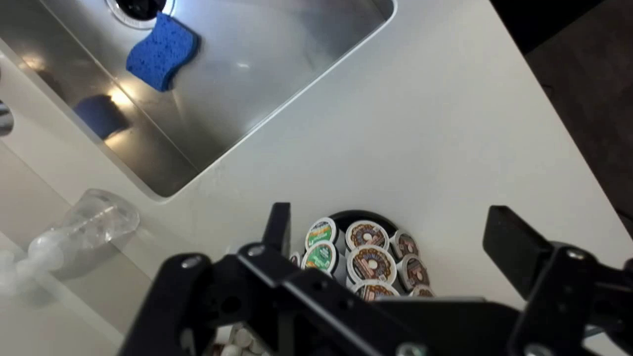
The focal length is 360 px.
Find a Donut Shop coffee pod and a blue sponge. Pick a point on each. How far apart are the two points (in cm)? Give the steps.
Donut Shop coffee pod: pixel (366, 233), depth ≈ 42.2 cm
Blue sponge: pixel (159, 55), depth ≈ 59.8 cm
Difference across the image ≈ 41.5 cm
Depth difference = 59.8 - 42.2 = 17.6 cm
Straight-line distance = √(difference across the image² + depth difference²) = √(41.5² + 17.6²) = 45.1 cm
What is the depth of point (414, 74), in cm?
43.9
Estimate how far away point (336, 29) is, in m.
0.589
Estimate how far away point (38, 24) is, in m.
0.602
